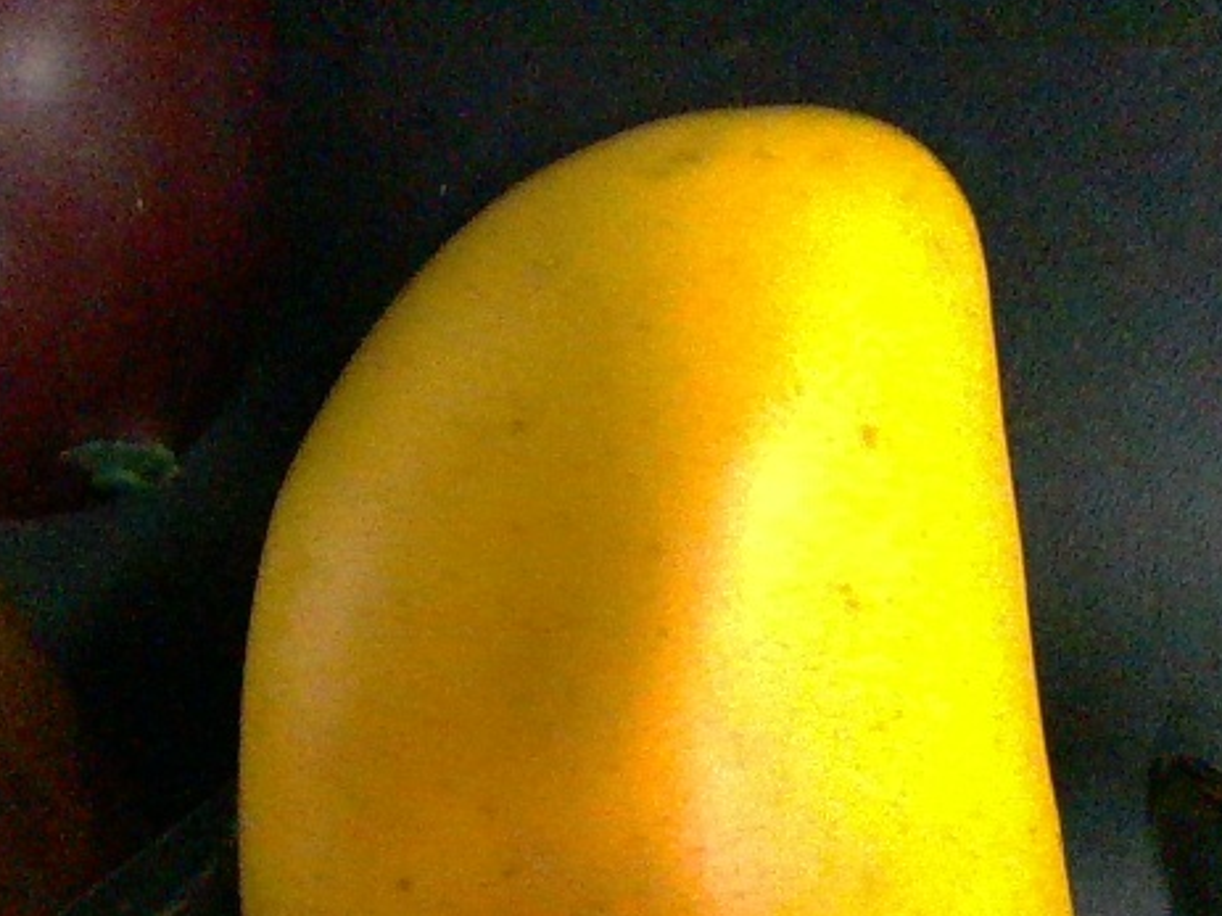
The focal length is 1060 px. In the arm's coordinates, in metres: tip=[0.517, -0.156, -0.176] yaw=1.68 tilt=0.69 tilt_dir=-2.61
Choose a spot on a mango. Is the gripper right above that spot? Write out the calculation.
Mango: at (650, 674)
Where the gripper would land: (732, 790)
Offset right in the image ≈ 0.005 m (measured parallel to the ground, though from here the point appears left of the landing spot)
Offset up in the image ≈ 0.011 m
Image right, in the arm's axes = (cos(yaw), sin(yaw)) = (cos(1.68), sin(1.68)) = (-0.109, 0.994)
Image up, in the arm's axes = (-sin(yaw), cos(yaw)) = (-0.994, -0.109)
Move = offset right × image right + offset up × image up = 0.005 × (-0.109, 0.994) + 0.011 × (-0.994, -0.109) = (-0.011, 0.004) m
Goal = tip + move = (0.517, -0.156) + (-0.011, 0.004) = (0.506, -0.152) m
Length of the move = √((-0.011)² + 0.004²) = 0.012 m
Lined up (within 0.02 m)? 0.012 < 0.02, so yes
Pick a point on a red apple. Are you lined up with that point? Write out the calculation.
Red apple: at (19, 175)
Where the gripper would land: (732, 790)
Offset right in the image ≈ -0.037 m
Offset up in the image ≈ 0.044 m
Image right, in the arm's axes = (cos(yaw), sin(yaw)) = (cos(1.68), sin(1.68)) = (-0.109, 0.994)
Image up, in the arm's axes = (-sin(yaw), cos(yaw)) = (-0.994, -0.109)
Move = offset right × image right + offset up × image up = -0.037 × (-0.109, 0.994) + 0.044 × (-0.994, -0.109) = (-0.040, -0.042) m
Goal = tip + move = (0.517, -0.156) + (-0.040, -0.042) = (0.477, -0.198) m
Length of the move = √((-0.040)² + (-0.042)²) = 0.058 m
Lined up (within 0.02 m)? 0.058 ≥ 0.02, so no
